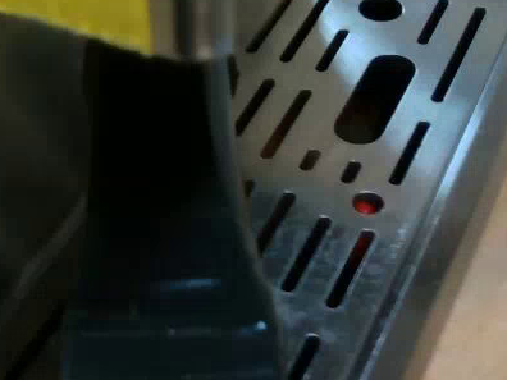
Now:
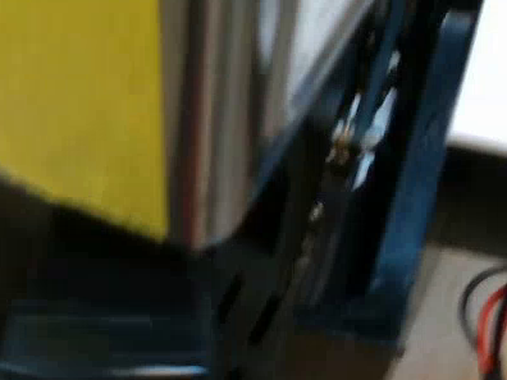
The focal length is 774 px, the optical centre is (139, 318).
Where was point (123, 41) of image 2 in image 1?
out of view
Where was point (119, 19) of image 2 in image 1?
out of view
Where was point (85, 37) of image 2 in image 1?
out of view
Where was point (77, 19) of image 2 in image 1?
out of view
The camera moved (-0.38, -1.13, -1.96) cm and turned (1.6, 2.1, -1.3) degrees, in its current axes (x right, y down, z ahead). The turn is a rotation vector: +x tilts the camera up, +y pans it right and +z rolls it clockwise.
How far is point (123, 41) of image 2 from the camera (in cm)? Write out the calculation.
Same point in image 1: out of view, so can't triangulate
Depth by eye ≈ 6.6 cm
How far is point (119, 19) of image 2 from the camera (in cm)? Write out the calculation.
Same point in image 1: out of view, so can't triangulate
Depth by eye ≈ 6.4 cm
